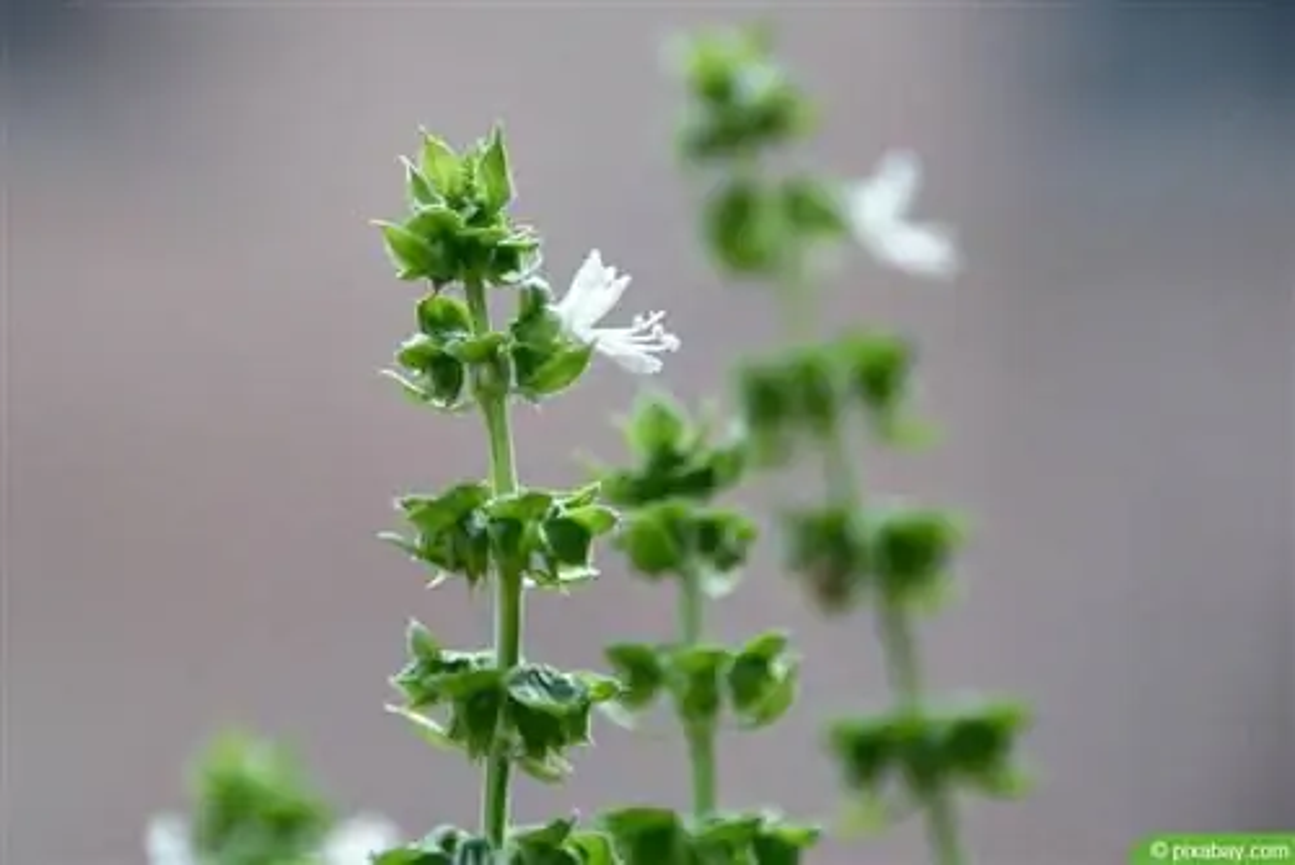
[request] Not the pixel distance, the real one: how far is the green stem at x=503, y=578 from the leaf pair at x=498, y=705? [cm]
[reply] 1.2 centimetres.
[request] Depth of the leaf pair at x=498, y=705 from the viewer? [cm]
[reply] 28.9 centimetres.
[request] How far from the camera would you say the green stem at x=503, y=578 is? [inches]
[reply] 11.4 inches.
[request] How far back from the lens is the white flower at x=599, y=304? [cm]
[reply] 29.8 centimetres.
